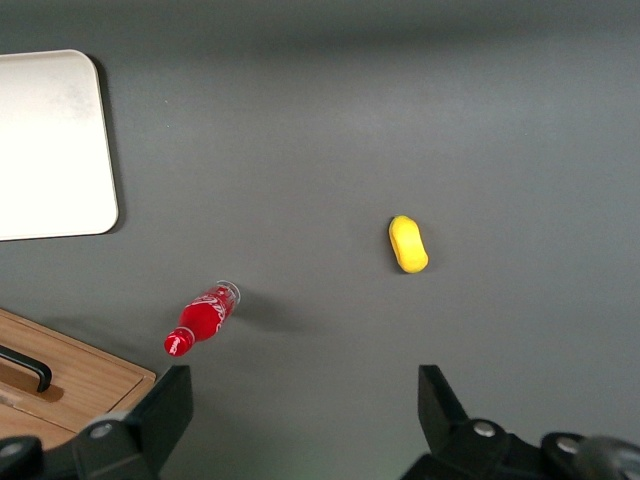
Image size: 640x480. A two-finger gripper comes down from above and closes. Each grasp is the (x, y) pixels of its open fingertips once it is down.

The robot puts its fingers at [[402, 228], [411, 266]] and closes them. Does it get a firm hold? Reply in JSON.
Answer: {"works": false, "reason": "too_narrow"}

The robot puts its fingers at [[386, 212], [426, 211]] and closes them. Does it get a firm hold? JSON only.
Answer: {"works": false, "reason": "slips"}

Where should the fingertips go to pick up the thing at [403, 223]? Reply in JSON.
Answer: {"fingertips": [[386, 250], [424, 237]]}

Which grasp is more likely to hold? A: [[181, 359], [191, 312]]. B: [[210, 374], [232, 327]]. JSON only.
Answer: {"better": "A", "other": "misses"}

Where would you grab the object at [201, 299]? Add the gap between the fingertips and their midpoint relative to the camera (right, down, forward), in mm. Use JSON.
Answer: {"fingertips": [[174, 357], [180, 311]], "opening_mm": 60, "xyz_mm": [-176, 113, 458]}

